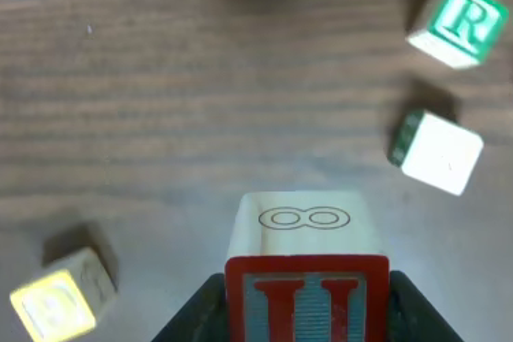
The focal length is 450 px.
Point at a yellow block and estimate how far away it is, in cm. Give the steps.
Location: (51, 305)
Edges: (38, 280), (68, 339)
Size in pixels = sqrt((68 - 38)**2 + (339 - 280)**2) = 66 px
True size ~ 3.1 cm
Distance from the camera = focal length * true size / size in pixels = 450 * 3.1 / 66 = 21.1 cm
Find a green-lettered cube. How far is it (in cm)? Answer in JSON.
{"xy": [464, 17], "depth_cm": 19.8}
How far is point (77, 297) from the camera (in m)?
0.204
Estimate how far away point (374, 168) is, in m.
0.237
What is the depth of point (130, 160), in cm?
22.9
